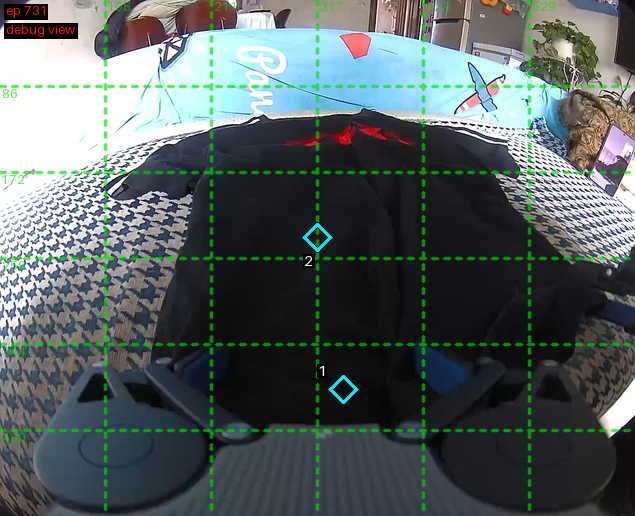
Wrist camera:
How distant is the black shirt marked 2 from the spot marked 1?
about 10.7 cm
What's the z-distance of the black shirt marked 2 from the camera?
about 20.6 cm
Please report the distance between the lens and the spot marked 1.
about 13.9 cm
